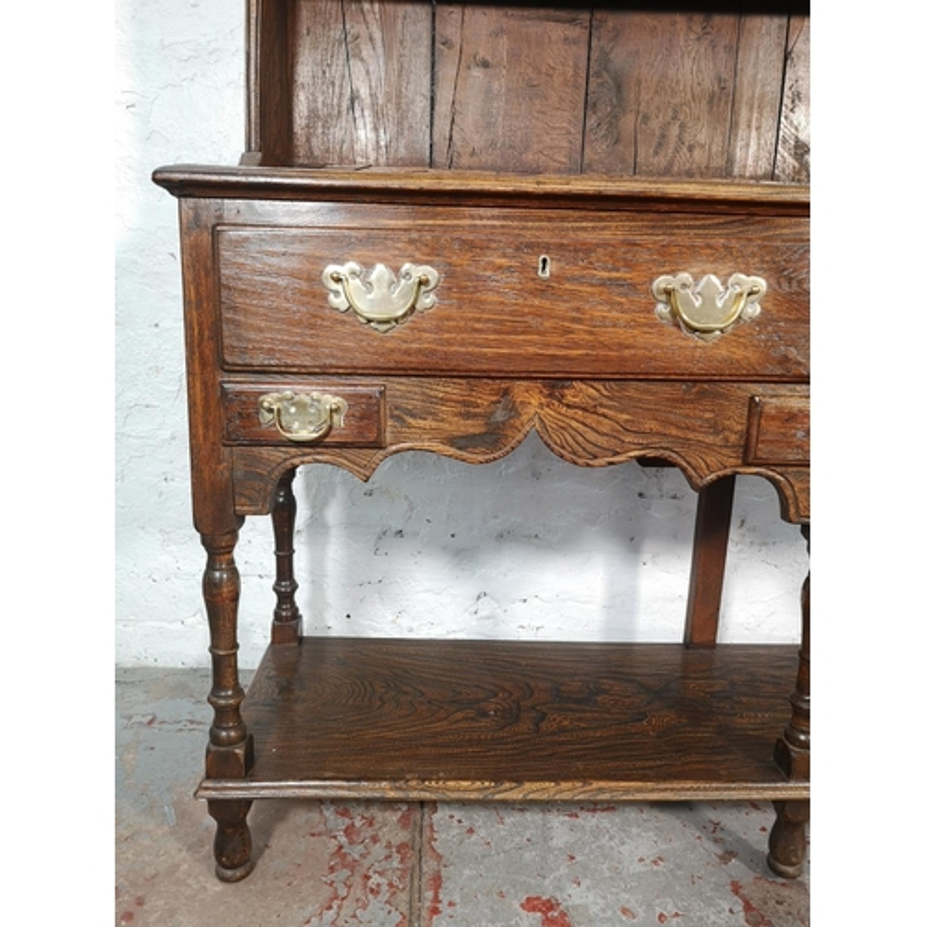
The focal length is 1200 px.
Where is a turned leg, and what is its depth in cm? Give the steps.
Pixel: (794, 753)
Endpoints: (787, 876), (809, 527)
Apparent span = sqrt((809 - 787)^2 + (876 - 527)^2) = 350 px
Physical span: about 40.6 cm
Depth = focal length * physical span / apparent span = 1200 * 40.6 / 350 = 139.2 cm
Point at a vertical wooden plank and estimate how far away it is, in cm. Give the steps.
Pixel: (709, 562)
Endpoints: (698, 646), (722, 477)
Apparent span = sqrt((722 - 698)^2 + (646 - 477)^2) = 171 px
Physical span: about 25.2 cm
Depth = focal length * physical span / apparent span = 1200 * 25.2 / 171 = 176.8 cm
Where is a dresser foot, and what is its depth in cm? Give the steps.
Pixel: (230, 840)
Endpoints: (228, 801), (234, 881)
Apparent span = sqrt((234 - 228)^2 + (881 - 801)^2) = 80 px
Physical span: about 9.2 cm
Depth = focal length * physical span / apparent span = 1200 * 9.2 / 80 = 138.0 cm
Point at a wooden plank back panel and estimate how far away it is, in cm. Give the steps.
Pixel: (796, 106)
Endpoints: (792, 182), (800, 15)
Apparent span = sqrt((800 - 792)^2 + (182 - 15)^2) = 167 px
Physical span: about 22.4 cm
Depth = focal length * physical span / apparent span = 1200 * 22.4 / 167 = 161.0 cm
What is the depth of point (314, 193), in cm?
120.9
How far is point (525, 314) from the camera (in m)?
1.243
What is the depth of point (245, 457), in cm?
126.6
